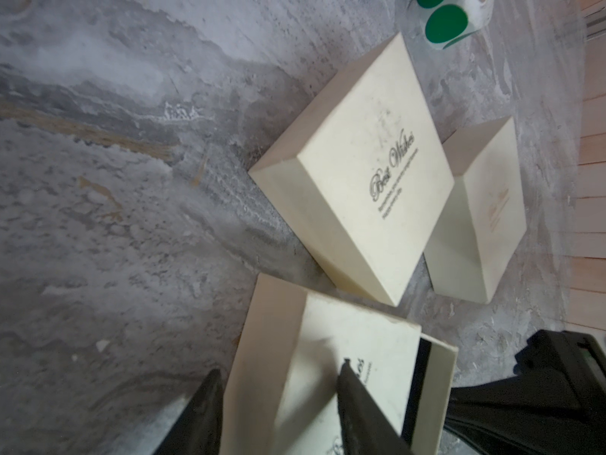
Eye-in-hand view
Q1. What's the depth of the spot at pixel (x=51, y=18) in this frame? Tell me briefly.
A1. From where the picture was taken, the spot at pixel (x=51, y=18) is about 69 mm away.

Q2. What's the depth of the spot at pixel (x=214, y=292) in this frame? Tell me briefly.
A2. From where the picture was taken, the spot at pixel (x=214, y=292) is about 100 mm away.

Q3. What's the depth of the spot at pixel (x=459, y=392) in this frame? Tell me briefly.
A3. From where the picture was taken, the spot at pixel (x=459, y=392) is about 166 mm away.

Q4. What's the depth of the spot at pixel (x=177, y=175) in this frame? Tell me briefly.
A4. From where the picture was taken, the spot at pixel (x=177, y=175) is about 91 mm away.

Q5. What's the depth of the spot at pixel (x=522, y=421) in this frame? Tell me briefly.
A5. From where the picture was taken, the spot at pixel (x=522, y=421) is about 150 mm away.

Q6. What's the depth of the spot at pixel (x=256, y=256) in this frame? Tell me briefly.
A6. From where the picture was taken, the spot at pixel (x=256, y=256) is about 112 mm away.

